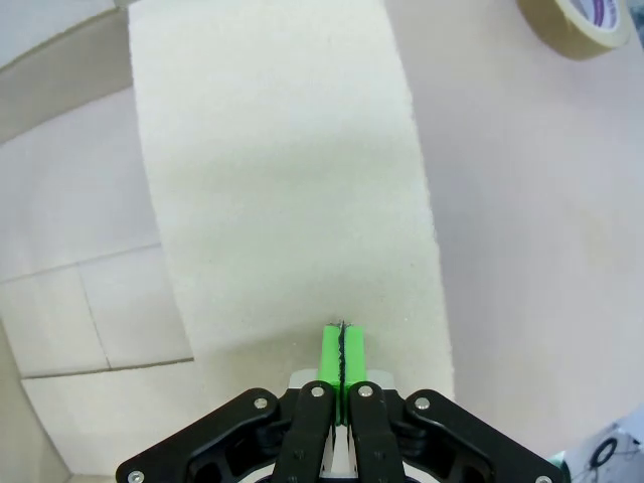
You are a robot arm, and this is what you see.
Of the spot at pixel (296, 185) and the spot at pixel (460, 349), the more distant from the viewpoint is the spot at pixel (460, 349).
The spot at pixel (244, 401) lies at roughly 10cm from the camera.
As for the spot at pixel (626, 278) and the spot at pixel (248, 161), the farther away is the spot at pixel (626, 278).
The spot at pixel (558, 328) appears at a camera distance of 28cm.
